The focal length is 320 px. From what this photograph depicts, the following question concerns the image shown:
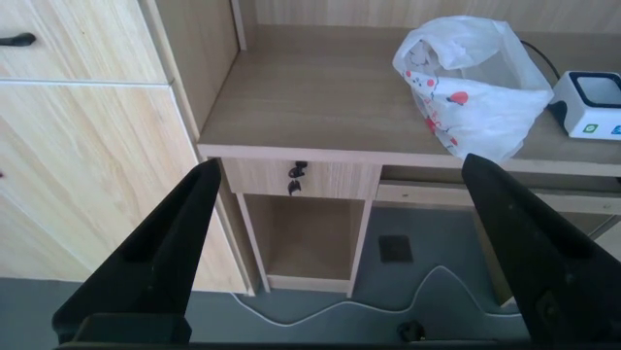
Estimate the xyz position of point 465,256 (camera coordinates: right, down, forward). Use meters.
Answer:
(0.492, 0.237, 1.023)

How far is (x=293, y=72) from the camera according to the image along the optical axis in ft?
2.03

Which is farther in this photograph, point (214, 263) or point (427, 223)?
point (427, 223)

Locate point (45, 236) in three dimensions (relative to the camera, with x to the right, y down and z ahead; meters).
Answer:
(-0.588, 0.121, 0.709)

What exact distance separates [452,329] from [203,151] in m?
0.83

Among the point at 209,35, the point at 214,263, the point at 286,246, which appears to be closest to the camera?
the point at 209,35

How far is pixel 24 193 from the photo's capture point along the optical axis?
595 millimetres

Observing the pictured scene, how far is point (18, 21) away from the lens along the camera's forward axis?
0.36 metres

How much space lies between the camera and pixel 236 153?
0.50 meters

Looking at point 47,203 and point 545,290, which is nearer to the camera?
point 545,290

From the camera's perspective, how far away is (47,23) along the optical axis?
14.37 inches

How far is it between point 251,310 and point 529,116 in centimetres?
81.8

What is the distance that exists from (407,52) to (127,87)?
1.409 feet

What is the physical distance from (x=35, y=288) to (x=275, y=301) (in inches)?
27.97

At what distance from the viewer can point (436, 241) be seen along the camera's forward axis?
105.3cm

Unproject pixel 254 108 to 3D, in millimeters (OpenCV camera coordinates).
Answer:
(-96, -125, 548)

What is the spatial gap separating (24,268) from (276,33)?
0.88 meters

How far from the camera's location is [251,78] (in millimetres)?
603

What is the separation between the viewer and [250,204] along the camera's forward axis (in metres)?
0.68

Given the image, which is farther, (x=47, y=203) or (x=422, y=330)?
(x=422, y=330)

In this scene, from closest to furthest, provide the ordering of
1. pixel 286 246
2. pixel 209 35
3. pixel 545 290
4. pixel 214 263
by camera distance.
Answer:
pixel 545 290 → pixel 209 35 → pixel 214 263 → pixel 286 246

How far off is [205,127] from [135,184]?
0.17 m

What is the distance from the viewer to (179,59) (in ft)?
1.38
